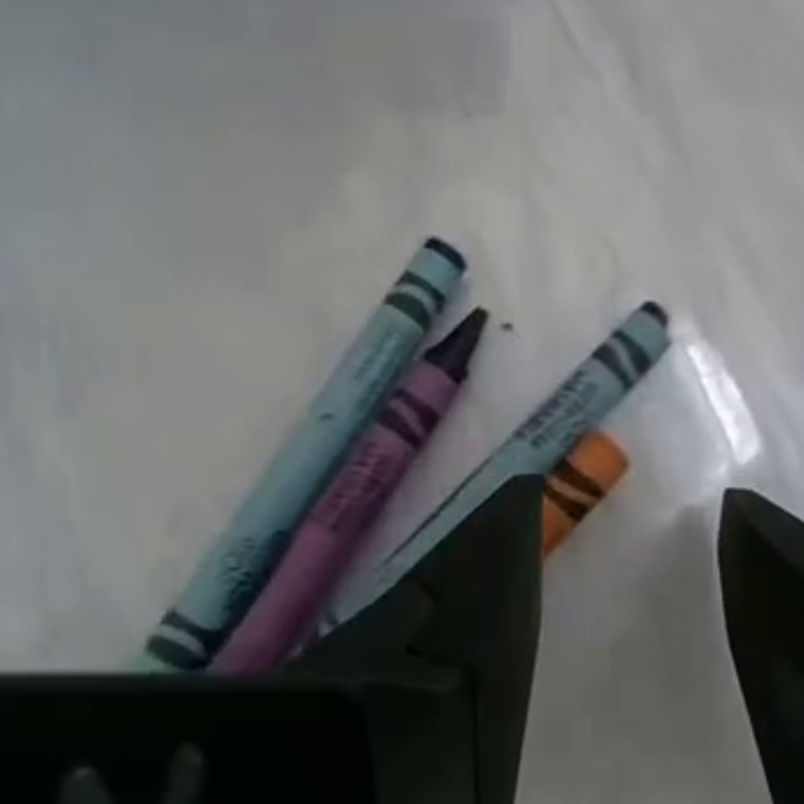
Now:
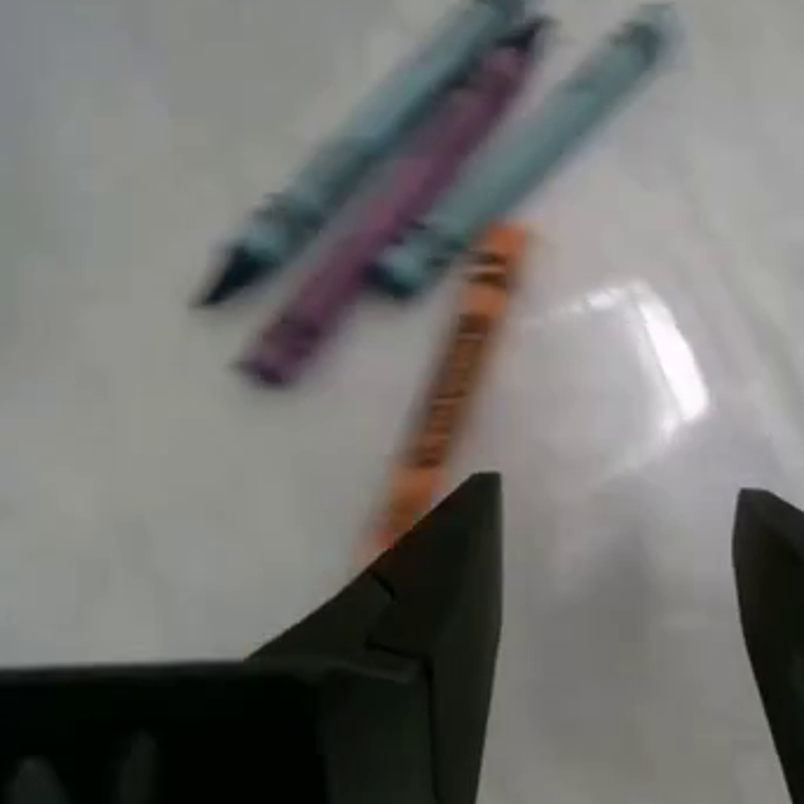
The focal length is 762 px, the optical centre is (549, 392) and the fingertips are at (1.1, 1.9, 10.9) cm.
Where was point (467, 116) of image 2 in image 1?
[382, 463]
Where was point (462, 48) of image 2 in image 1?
[376, 375]
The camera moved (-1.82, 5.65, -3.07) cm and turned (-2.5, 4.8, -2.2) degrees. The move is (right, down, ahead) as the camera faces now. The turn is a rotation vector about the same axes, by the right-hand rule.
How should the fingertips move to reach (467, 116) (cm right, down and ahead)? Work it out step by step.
In image 1: (382, 463)
Lens distortion: small
Corrected for the turn = (382, 463) rotated by (2.5, -4.8, 2.2) degrees = (312, 423)
Parallax in y = 423 - 116 = 307 px
Pixels from centre = 423 - 392 = 31 px
Depth = (focal length * move down - pixels from centre * move ahead) / parallax = (762 * 5.65 - 31 * (-3.07)) / 307 = (4305.3 - (-95.17)) / 307 = 4400.47 / 307 = 14.3 cm
Right of the camera = (x - centre x) * depth / focal length = (467 - 549) * 14.3 / 762 = -1.5 cm
Down from the camera = (y - centre y) * depth / focal length = (116 - 392) * 14.3 / 762 = -5.2 cm
Offset = (right, down, depth) - fingertips = (-1.5, -5.2, 14.3) - (1.1, 1.9, 10.9) = (-2.6, -7.1, 3.4) cm
Between the fingers? no
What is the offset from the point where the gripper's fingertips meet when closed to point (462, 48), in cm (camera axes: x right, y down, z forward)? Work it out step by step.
In image 1: (376, 375)
Lens distortion: small
Corrected for the turn = (376, 375) rotated by (2.5, -4.8, 2.2) degrees = (308, 333)
Parallax in y = 333 - 48 = 285 px
Pixels from centre = 333 - 392 = -59 px
Depth = (focal length * move down - pixels from centre * move ahead) / parallax = (762 * 5.65 - (-59) * (-3.07)) / 285 = (4305.3 - 181.13) / 285 = 4124.17 / 285 = 14.5 cm
Right of the camera = (x - centre x) * depth / focal length = (462 - 549) * 14.5 / 762 = -1.7 cm
Down from the camera = (y - centre y) * depth / focal length = (48 - 392) * 14.5 / 762 = -6.5 cm
Offset = (right, down, depth) - fingertips = (-1.7, -6.5, 14.5) - (1.1, 1.9, 10.9) = (-2.8, -8.4, 3.6) cm
Between the fingers? no
